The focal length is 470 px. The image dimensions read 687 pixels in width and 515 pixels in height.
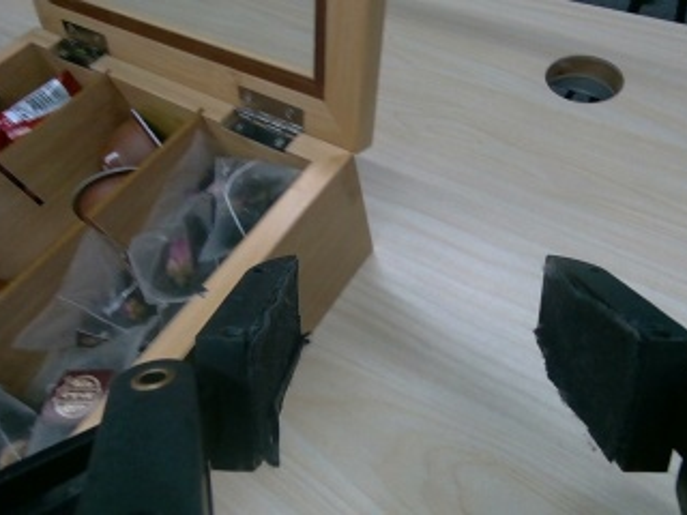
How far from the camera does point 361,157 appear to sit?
29.2 centimetres

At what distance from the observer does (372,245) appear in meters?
0.251

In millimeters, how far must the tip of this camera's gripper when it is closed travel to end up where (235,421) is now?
55

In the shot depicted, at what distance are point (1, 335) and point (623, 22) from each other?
0.415m

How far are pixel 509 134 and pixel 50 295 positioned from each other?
25.5 centimetres

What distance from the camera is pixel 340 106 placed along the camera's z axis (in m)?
0.187

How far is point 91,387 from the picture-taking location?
6.72 inches

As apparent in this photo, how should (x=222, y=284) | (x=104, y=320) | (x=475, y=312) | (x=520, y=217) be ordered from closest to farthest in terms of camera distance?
1. (x=222, y=284)
2. (x=104, y=320)
3. (x=475, y=312)
4. (x=520, y=217)

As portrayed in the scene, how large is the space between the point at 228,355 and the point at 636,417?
2.38 inches

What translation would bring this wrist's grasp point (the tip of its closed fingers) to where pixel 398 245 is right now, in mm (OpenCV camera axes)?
(13, -13, 142)

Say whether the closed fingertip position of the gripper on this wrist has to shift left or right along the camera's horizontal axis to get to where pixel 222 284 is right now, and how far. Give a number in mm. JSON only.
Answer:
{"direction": "left", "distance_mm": 60}

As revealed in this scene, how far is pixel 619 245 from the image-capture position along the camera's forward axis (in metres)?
0.231

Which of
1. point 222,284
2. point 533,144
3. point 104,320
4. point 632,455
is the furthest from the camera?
point 533,144

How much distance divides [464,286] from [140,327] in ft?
0.485

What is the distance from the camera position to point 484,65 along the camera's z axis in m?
0.322

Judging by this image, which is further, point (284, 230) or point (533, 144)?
point (533, 144)

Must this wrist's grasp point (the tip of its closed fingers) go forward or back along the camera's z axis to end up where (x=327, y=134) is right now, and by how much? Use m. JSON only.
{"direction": "forward", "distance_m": 0.087}

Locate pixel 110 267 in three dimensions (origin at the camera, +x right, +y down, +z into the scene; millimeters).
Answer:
(-95, 4, 198)

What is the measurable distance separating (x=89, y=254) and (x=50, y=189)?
0.262ft

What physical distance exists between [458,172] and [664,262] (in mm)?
119

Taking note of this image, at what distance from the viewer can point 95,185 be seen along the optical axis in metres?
0.229

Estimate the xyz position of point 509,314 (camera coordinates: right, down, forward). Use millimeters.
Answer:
(81, 28, 221)

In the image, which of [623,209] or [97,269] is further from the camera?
[623,209]

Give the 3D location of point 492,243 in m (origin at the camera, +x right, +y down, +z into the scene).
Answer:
(0.080, -0.008, 0.244)

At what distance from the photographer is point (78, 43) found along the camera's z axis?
272 mm

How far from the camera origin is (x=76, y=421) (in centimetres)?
16.4

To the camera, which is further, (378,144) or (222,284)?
(378,144)
